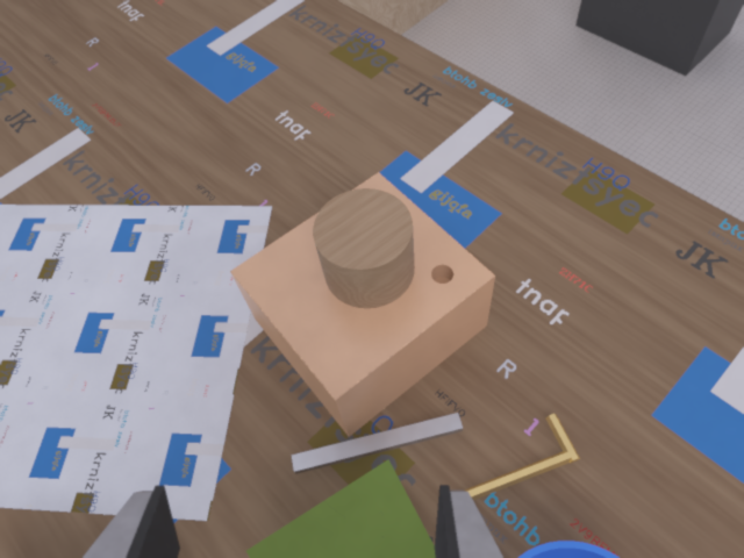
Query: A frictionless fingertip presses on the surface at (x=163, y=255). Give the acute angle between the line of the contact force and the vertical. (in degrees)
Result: 0°
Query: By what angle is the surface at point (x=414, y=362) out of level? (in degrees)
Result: 90°
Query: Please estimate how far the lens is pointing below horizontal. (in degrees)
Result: 58°
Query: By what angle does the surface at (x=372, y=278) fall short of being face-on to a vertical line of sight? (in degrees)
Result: 90°
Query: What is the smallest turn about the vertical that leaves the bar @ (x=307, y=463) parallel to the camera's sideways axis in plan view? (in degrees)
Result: 13°
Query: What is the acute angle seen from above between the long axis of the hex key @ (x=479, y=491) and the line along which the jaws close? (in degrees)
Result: 19°
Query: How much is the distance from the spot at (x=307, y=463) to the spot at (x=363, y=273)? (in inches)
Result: 4 inches
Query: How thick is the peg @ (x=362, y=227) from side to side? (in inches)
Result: 2 inches
